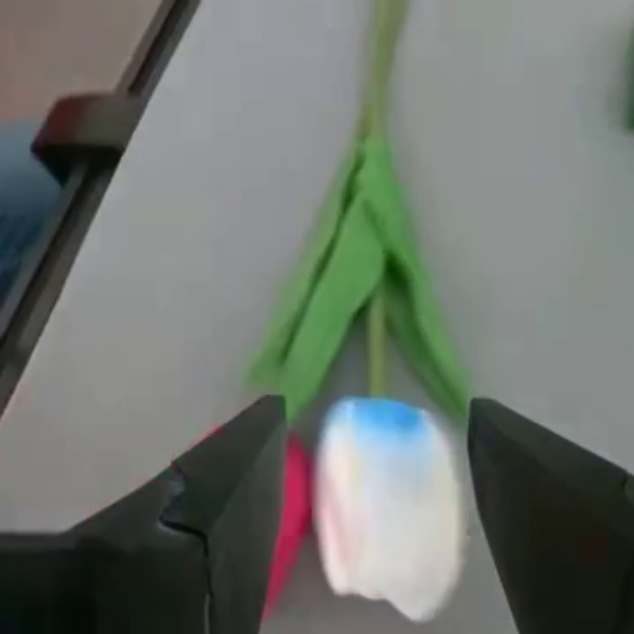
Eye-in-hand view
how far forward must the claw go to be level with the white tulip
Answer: 14 millimetres.
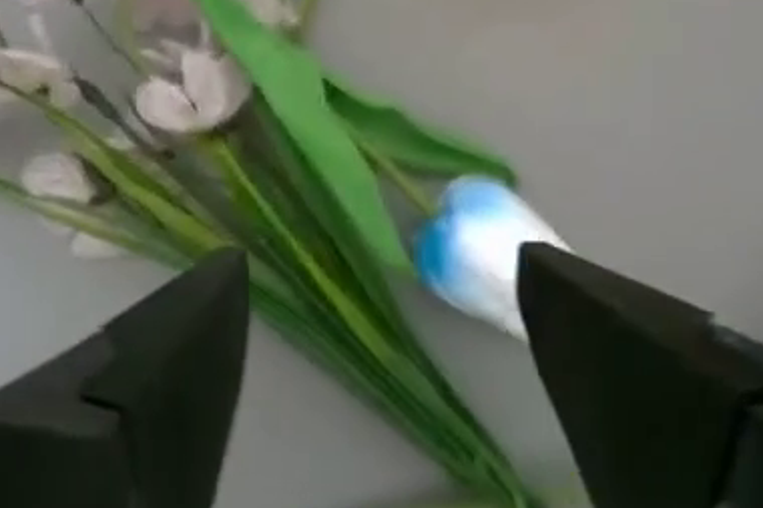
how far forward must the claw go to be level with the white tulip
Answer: 58 millimetres.
